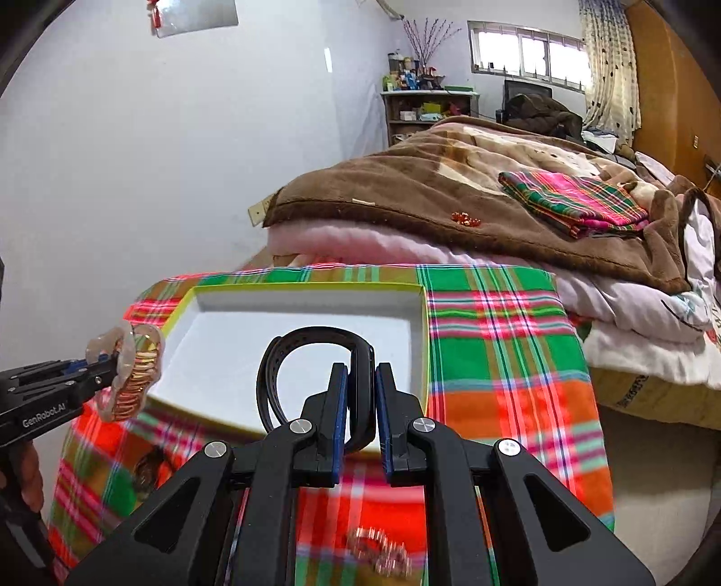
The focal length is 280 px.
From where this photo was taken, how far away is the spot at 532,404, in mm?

Estimated at 180 mm.

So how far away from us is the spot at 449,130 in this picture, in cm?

Roughly 88.4 cm from the viewpoint.

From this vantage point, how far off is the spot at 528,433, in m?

0.164 m.

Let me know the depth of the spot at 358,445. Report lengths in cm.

I'd say 9.5 cm.

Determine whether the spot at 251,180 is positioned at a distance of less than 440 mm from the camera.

No

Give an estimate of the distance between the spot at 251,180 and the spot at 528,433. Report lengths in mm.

About 1258 mm, straight-line.

